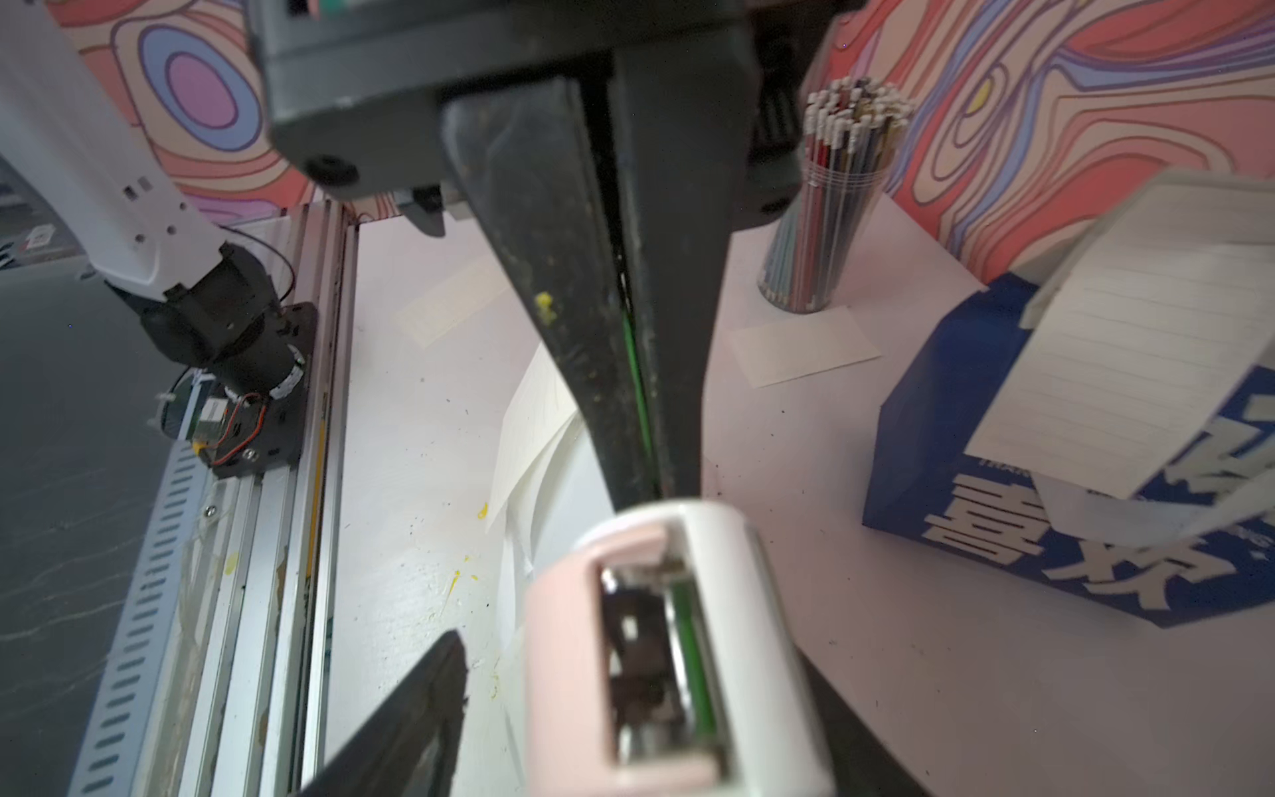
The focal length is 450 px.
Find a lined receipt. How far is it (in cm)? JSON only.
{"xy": [1131, 358], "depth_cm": 20.1}
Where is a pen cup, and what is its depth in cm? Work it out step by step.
Location: (828, 228)
Opposite edges: (787, 311), (844, 173)
Apparent size = sqrt((844 - 787)^2 + (311 - 173)^2) = 149 px
True size: about 14.2 cm
Depth = focal length * true size / apparent size = 450 * 14.2 / 149 = 42.9 cm
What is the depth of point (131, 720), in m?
0.303
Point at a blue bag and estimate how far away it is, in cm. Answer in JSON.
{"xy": [1034, 525], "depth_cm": 28.9}
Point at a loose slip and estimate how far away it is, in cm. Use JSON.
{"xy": [807, 353], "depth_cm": 46.5}
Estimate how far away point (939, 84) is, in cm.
52.5
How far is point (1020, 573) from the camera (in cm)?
32.8
